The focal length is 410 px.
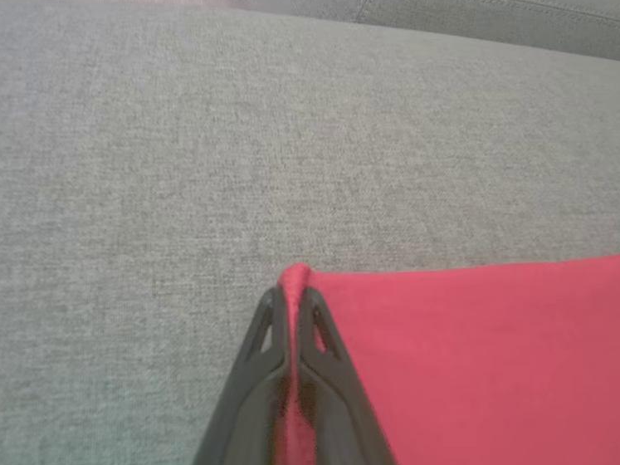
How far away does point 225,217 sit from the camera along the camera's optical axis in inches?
4.99

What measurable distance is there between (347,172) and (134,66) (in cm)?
9.5

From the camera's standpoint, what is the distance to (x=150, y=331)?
0.334ft

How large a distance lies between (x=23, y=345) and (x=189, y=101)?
102mm

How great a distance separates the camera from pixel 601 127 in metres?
0.21

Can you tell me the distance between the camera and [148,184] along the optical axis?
0.420 feet

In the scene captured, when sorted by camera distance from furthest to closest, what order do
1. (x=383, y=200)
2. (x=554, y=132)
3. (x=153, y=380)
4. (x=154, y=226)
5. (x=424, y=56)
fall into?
(x=424, y=56), (x=554, y=132), (x=383, y=200), (x=154, y=226), (x=153, y=380)

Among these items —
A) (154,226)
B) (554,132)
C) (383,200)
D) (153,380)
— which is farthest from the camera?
(554,132)

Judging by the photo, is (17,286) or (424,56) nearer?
(17,286)

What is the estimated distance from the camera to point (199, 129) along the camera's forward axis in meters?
0.15

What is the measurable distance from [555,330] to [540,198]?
0.189 feet

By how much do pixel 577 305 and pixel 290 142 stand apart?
0.370ft

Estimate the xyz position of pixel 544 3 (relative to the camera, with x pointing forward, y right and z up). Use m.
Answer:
(0.397, 0.217, 0.213)

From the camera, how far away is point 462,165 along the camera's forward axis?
165mm

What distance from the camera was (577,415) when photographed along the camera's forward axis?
0.368ft

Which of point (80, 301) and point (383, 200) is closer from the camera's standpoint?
point (80, 301)

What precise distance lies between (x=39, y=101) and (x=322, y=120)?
0.10m

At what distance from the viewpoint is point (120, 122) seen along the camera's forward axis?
14.2cm

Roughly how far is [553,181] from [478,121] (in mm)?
41

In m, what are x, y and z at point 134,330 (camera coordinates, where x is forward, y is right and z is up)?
(0.101, -0.045, -0.025)

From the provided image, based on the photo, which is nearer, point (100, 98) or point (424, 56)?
point (100, 98)

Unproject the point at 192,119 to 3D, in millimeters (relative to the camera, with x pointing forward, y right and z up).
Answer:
(150, -43, 41)

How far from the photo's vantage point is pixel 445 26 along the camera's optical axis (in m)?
0.38
